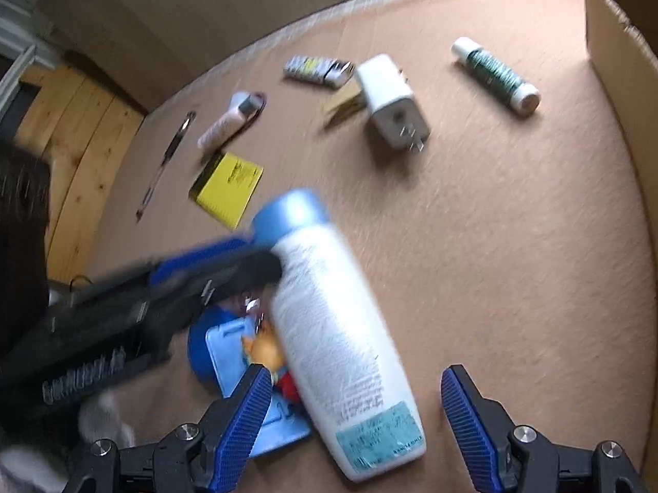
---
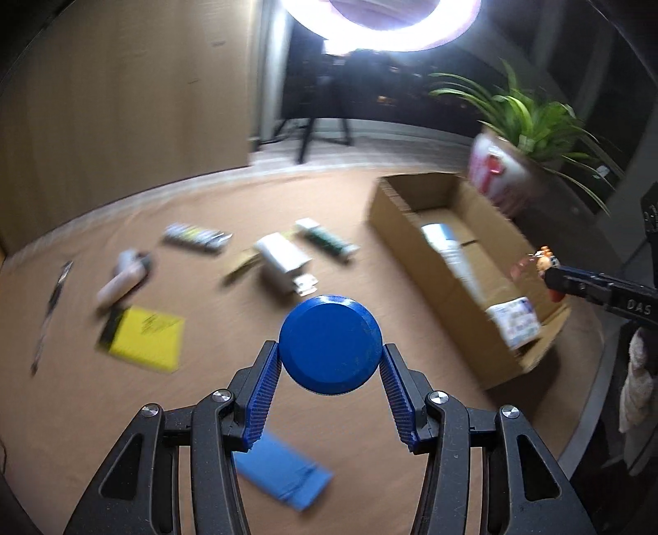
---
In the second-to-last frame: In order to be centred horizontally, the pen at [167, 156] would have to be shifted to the right.
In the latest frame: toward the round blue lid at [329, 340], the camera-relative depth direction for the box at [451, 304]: closer
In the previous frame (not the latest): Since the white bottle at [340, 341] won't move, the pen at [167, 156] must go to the right in the image to meet it.
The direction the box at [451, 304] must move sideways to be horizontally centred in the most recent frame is left.
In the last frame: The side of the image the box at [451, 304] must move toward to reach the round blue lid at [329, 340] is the left.
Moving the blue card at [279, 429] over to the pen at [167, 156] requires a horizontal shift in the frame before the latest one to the left.
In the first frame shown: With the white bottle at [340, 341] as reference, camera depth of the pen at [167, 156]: farther.
